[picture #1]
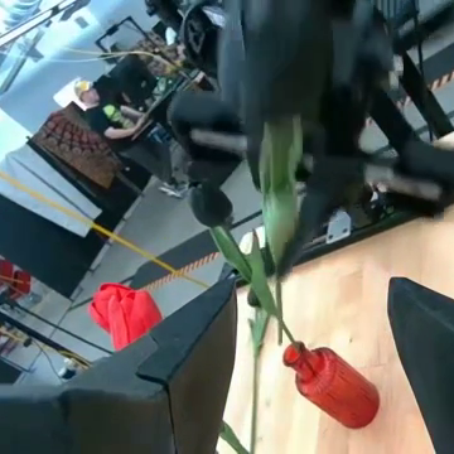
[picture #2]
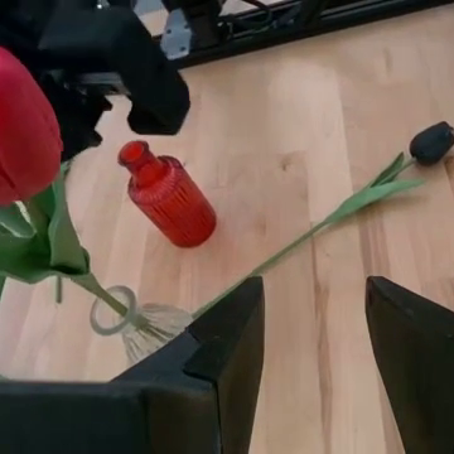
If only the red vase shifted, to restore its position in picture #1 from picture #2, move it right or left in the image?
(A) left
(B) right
(B)

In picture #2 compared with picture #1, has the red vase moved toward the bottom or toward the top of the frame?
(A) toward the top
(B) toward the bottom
(A)

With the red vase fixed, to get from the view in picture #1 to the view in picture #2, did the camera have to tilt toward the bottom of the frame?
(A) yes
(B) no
(A)

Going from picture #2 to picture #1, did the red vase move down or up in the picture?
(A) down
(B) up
(A)

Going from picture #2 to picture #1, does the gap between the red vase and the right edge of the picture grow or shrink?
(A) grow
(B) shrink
(B)

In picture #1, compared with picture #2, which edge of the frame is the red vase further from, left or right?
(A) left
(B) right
(A)

